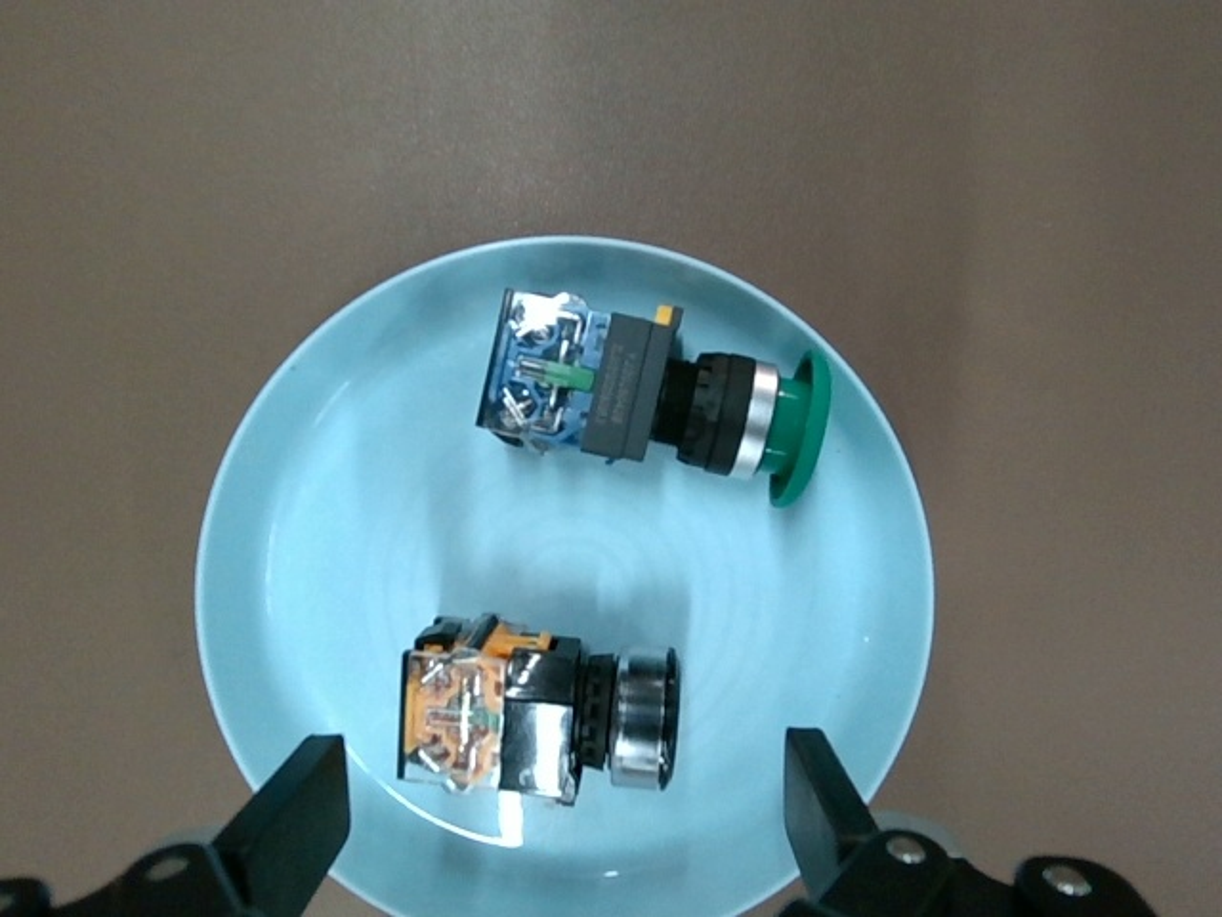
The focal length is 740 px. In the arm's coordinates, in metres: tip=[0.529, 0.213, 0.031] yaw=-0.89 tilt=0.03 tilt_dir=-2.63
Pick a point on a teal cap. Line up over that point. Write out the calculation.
Teal cap: at (800, 428)
Going straight down, the gripper lands at: (573, 722)
Error right in the picture ≈ 0.053 m
Error up in the picture ≈ 0.069 m
Picture right, in the arm's axes = (cos(yaw), sin(yaw)) = (cos(-0.89), sin(-0.89)) = (0.629, -0.777)
Picture up, in the arm's axes = (-sin(yaw), cos(yaw)) = (0.777, 0.629)
Move = error right × picture right + error up × picture up = 0.053 × (0.629, -0.777) + 0.069 × (0.777, 0.629) = (0.087, 0.002) m
Target = tip + move = (0.529, 0.213) + (0.087, 0.002) = (0.616, 0.215) m
Length of the move = √(0.087² + 0.002²) = 0.087 m
Lined up before the move (within 0.02 m)? 0.087 ≥ 0.02, so no
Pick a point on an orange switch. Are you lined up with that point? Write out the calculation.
Orange switch: at (535, 717)
Going straight down, the gripper lands at: (573, 722)
Error right in the picture ≈ -0.009 m
Error up in the picture ≈ 0.001 m
Picture right, in the arm's axes = (cos(yaw), sin(yaw)) = (cos(-0.89), sin(-0.89)) = (0.629, -0.777)
Picture up, in the arm's axes = (-sin(yaw), cos(yaw)) = (0.777, 0.629)
Move = error right × picture right + error up × picture up = -0.009 × (0.629, -0.777) + 0.001 × (0.777, 0.629) = (-0.005, 0.008) m
Target = tip + move = (0.529, 0.213) + (-0.005, 0.008) = (0.524, 0.221) m
Length of the move = √((-0.005)² + 0.008²) = 0.009 m
Lined up (within 0.02 m)? 0.009 < 0.02, so yes
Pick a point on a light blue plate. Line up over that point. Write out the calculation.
Light blue plate: at (268, 497)
Going straight down, the gripper lands at: (573, 722)
Error right in the picture ≈ -0.080 m
Error up in the picture ≈ 0.052 m
Picture right, in the arm's axes = (cos(yaw), sin(yaw)) = (cos(-0.89), sin(-0.89)) = (0.629, -0.777)
Picture up, in the arm's axes = (-sin(yaw), cos(yaw)) = (0.777, 0.629)
Move = error right × picture right + error up × picture up = -0.080 × (0.629, -0.777) + 0.052 × (0.777, 0.629) = (-0.010, 0.095) m
Target = tip + move = (0.529, 0.213) + (-0.010, 0.095) = (0.519, 0.308) m
Length of the move = √((-0.010)² + 0.095²) = 0.096 m
Lined up before the move (within 0.02 m)? 0.096 ≥ 0.02, so no
